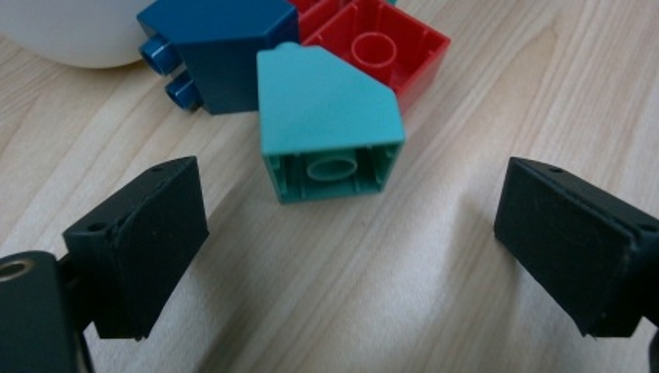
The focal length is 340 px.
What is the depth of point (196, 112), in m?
0.11
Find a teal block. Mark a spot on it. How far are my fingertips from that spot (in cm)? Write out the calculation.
Where the fingertips would meet: pixel (344, 171), depth ≈ 10.8 cm
Teal block: pixel (333, 131), depth ≈ 7.5 cm
Forward = object depth - fingertip depth = 7.5 - 10.8 = -3.3 cm
Right of the fingertips ≈ -0.4 cm
Down from the fingertips ≈ -0.8 cm
Distance = sqrt(forward^2 + right^2 + down^2) = sqrt((-3.3)^2 + (-0.4)^2 + (-0.8)^2) = 3.4 cm
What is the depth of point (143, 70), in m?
0.12
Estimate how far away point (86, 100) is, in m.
0.11
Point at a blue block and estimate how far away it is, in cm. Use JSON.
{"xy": [209, 34], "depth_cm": 8.7}
